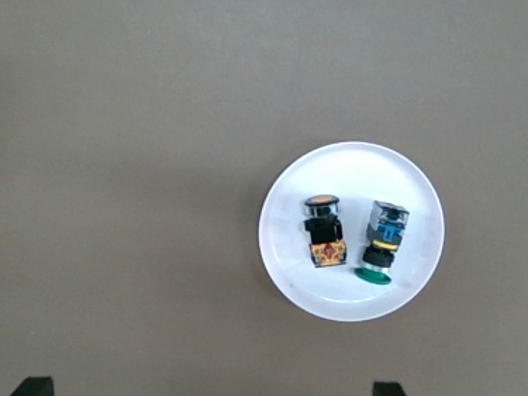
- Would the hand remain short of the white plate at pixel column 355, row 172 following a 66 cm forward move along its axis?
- no
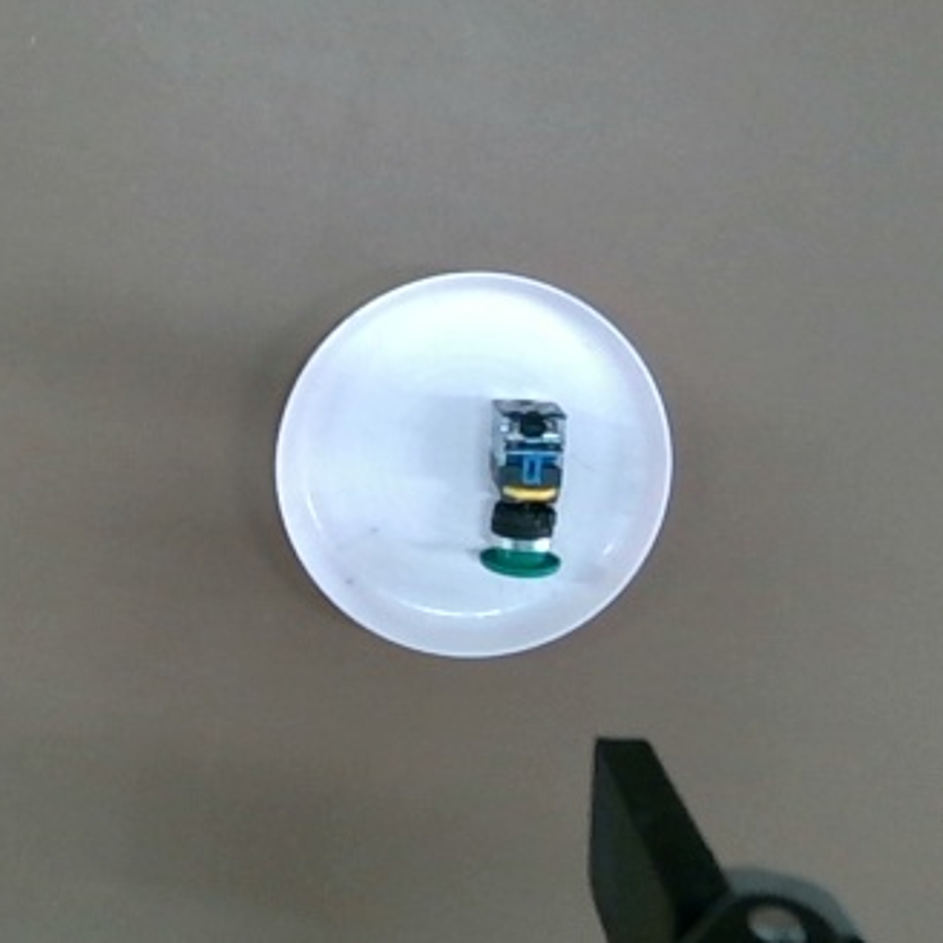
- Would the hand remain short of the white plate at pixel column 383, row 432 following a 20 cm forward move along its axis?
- yes
